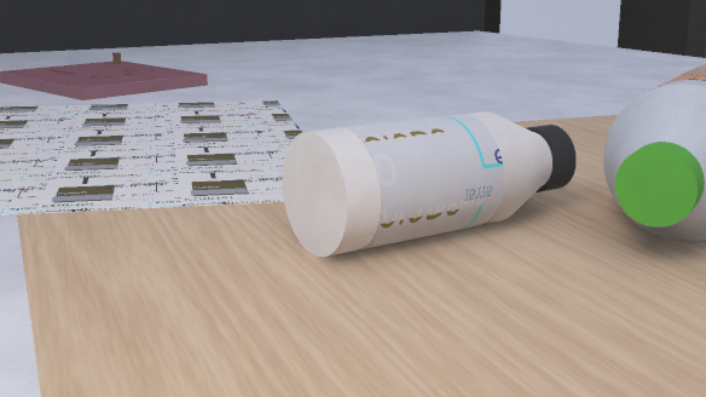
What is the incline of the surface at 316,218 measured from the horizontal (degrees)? 90
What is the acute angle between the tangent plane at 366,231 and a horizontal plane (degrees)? 62
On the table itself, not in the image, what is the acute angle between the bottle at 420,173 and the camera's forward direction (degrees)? 57
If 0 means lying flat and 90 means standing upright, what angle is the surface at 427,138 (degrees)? 35
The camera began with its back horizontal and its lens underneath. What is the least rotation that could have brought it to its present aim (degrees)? 75
